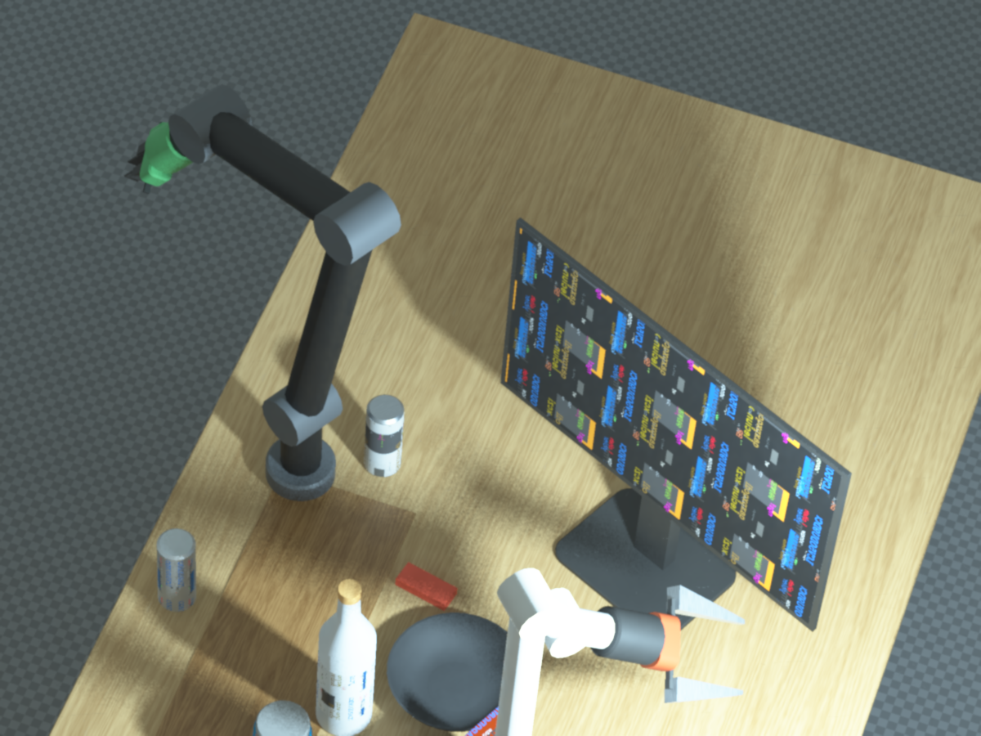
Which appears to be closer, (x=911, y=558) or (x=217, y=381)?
(x=911, y=558)

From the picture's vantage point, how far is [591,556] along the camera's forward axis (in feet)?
17.276

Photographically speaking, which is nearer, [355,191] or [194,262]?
[355,191]

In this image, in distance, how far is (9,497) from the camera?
641.9 centimetres

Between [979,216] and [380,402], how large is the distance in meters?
1.043

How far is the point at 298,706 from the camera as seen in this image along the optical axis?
16.211 feet

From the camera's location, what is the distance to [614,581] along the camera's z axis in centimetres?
524.2

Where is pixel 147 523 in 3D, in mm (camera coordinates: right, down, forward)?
(-587, 266, 6403)

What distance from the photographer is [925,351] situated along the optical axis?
5.536 metres

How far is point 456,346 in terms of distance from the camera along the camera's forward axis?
18.017 feet

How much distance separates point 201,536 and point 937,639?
5.286 ft

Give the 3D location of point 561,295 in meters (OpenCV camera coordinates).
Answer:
(0.095, -0.097, 5.008)

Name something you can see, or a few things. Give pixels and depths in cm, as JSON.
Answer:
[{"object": "can", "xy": [176, 569], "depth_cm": 509.4}, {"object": "monitor", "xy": [667, 448], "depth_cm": 503.7}]

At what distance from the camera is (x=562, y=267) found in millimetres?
4962

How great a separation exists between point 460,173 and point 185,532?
87.1 centimetres

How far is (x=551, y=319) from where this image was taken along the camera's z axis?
199.28 inches

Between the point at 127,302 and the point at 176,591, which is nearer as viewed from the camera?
the point at 176,591

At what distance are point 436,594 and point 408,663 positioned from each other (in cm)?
12.1
